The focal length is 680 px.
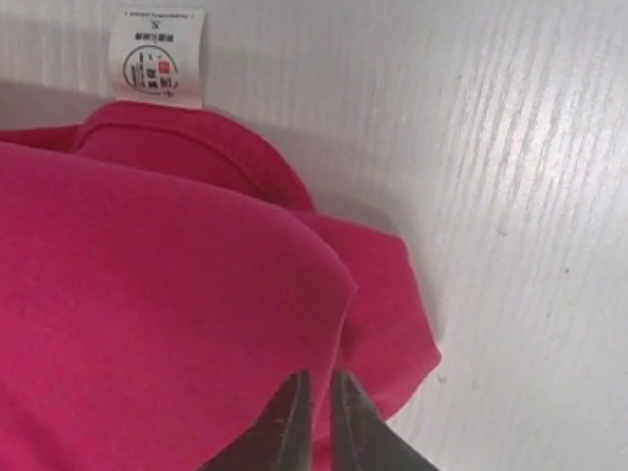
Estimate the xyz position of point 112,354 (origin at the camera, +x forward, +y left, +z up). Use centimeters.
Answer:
(16.4, 4.9, -2.9)

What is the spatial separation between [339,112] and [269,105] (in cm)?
2.0

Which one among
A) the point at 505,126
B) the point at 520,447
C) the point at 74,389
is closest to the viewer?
the point at 74,389

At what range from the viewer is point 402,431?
0.754ft

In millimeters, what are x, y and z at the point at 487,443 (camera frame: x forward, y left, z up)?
(227, -60, -72)

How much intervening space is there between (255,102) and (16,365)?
97 millimetres

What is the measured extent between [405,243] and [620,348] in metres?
0.08

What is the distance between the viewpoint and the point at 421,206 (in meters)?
0.20

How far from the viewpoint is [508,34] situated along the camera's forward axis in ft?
0.61

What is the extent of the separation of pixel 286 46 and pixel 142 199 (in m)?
0.07

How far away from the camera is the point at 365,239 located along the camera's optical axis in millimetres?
190

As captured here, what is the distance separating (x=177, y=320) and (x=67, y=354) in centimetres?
3.3

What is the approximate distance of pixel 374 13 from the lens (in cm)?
19.0

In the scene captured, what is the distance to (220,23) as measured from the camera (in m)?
0.20

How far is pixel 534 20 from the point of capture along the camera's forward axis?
0.608ft

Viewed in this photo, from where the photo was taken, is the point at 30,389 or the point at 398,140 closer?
the point at 30,389

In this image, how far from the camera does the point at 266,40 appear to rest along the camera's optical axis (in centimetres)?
19.5

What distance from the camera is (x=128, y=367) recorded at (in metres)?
0.16

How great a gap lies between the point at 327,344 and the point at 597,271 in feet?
0.33

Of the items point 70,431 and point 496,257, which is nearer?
point 70,431

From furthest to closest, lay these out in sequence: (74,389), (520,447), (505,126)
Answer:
(520,447) > (505,126) > (74,389)

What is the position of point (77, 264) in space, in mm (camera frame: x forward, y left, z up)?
(156, 54, -7)
